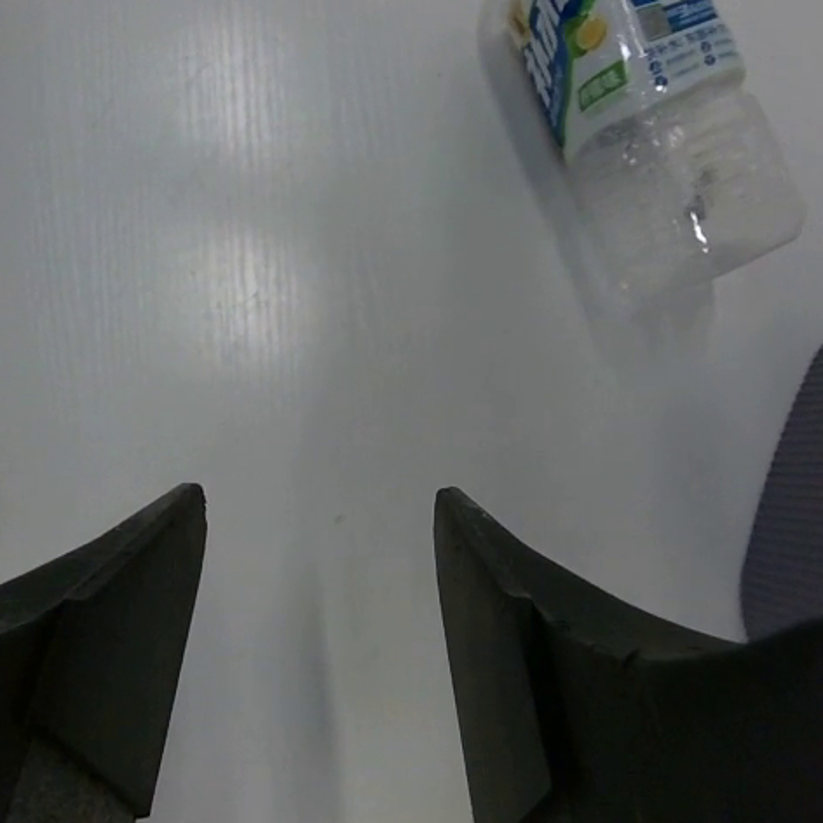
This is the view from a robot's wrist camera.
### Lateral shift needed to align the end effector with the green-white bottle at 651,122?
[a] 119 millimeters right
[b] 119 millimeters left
[a] 119 millimeters right

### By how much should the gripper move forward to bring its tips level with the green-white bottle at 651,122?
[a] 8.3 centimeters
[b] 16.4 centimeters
[b] 16.4 centimeters

